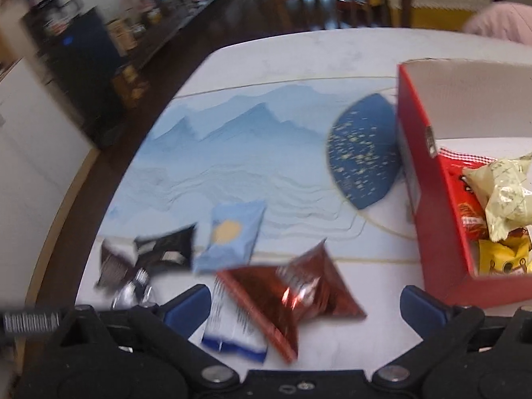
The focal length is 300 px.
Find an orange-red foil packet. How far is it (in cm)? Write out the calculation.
Pixel: (278, 296)
Edges: (251, 319), (336, 267)
Size in the image = sqrt((336 - 251)**2 + (319 - 267)**2) = 100 px
Physical size ~ 7.6 cm
Distance from the camera = focal length * physical size / size in the image = 300 * 7.6 / 100 = 22.8 cm
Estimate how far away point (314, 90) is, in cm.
41.6
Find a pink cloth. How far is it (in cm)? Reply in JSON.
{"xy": [512, 21], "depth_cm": 51.3}
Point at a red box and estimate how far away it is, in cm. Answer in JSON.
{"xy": [485, 108], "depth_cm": 28.2}
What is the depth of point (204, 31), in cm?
253.8
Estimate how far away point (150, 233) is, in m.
0.335
